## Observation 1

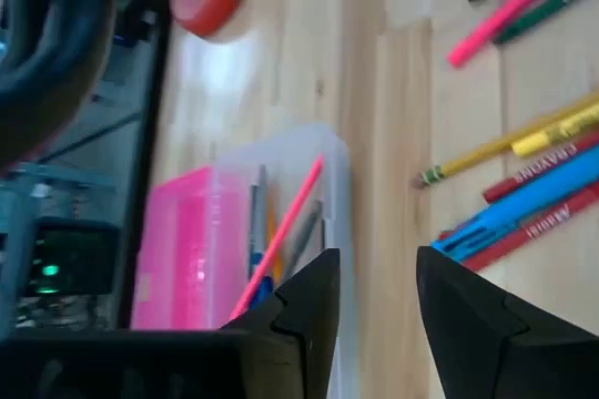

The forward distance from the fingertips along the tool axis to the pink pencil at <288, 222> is 15.9 cm.
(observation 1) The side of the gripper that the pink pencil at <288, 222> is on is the left.
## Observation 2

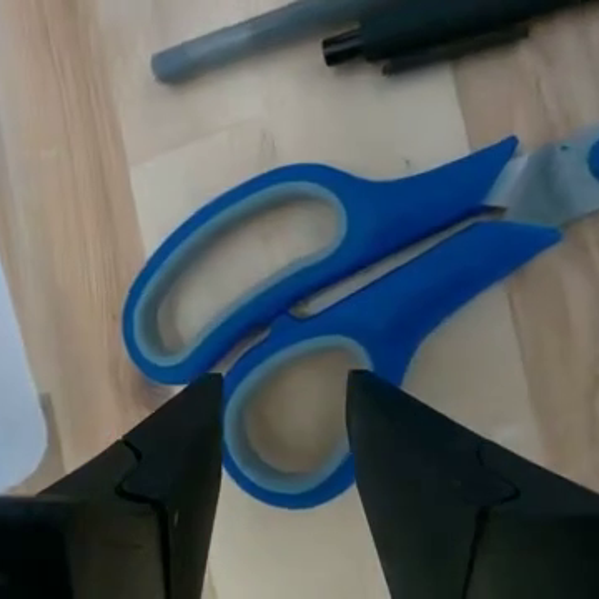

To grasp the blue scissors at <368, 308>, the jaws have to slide right.
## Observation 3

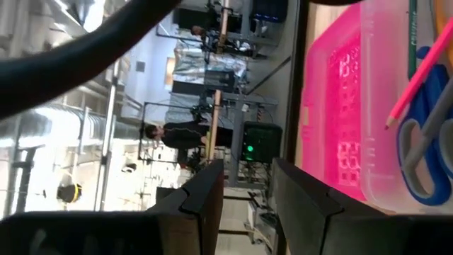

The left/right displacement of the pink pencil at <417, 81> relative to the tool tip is 13.6 cm right.
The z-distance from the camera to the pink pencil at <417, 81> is 17.5 cm.
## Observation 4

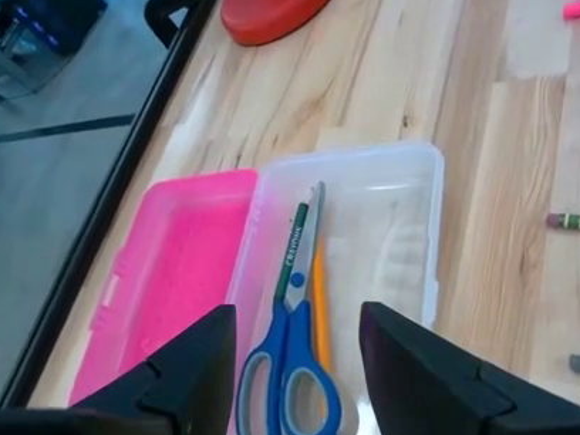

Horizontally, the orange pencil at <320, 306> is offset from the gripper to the right.
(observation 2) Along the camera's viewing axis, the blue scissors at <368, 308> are 11.9 cm out.
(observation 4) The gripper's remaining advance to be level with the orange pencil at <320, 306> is 17.6 cm.
